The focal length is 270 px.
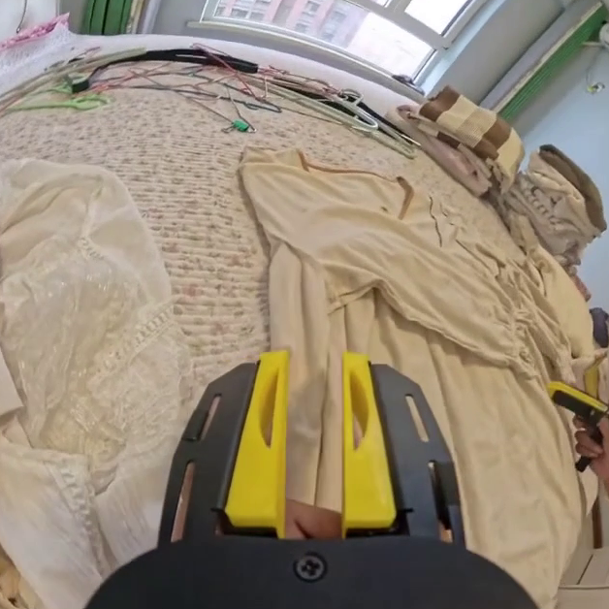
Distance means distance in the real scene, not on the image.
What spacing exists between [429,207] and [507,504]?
533 mm

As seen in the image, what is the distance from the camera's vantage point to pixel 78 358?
124 millimetres

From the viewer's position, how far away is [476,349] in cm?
31.0

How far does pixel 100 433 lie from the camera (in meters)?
0.117

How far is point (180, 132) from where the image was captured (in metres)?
0.365

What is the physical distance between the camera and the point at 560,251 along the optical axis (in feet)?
2.036

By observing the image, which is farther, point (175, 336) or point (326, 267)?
point (326, 267)

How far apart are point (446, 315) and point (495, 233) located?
0.505 metres

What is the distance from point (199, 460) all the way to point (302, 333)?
17.4 cm

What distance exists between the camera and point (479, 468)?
0.223 metres

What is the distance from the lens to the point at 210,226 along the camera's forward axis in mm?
283

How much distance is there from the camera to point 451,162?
2.268ft

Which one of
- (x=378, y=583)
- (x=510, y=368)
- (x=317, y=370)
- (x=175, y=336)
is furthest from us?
(x=510, y=368)

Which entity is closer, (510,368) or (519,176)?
(510,368)

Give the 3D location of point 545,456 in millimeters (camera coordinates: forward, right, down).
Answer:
(272, 368, 212)

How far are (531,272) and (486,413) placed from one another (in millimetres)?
468

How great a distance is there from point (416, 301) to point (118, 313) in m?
0.302

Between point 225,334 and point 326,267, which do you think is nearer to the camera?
point 225,334

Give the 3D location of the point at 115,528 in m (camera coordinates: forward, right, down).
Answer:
(0.088, -0.099, 0.106)

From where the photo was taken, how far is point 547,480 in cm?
25.0

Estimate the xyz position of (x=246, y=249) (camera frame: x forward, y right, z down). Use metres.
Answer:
(0.284, -0.060, -0.058)

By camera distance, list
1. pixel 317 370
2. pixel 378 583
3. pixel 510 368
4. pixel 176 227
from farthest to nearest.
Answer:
pixel 510 368, pixel 176 227, pixel 317 370, pixel 378 583

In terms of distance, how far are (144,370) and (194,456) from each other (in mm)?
110
